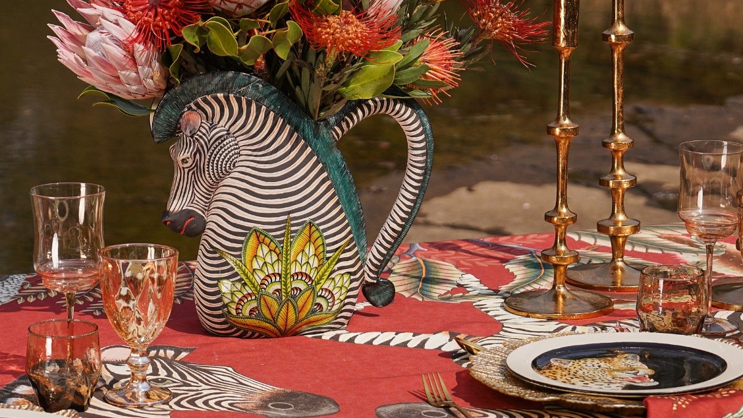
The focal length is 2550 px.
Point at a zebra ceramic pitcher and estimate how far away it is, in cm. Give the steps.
Location: (278, 204)
Edge pixels: (194, 77), (350, 312)
Apparent size = √((350 - 194)² + (312 - 77)²) = 282 px
Actual size ≈ 31.0 cm
Depth = focal length × actual size / apparent size = 2550 × 31.0 / 282 = 280.3 cm
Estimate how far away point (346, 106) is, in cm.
284.0
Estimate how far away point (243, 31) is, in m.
2.77
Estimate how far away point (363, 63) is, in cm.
279.8
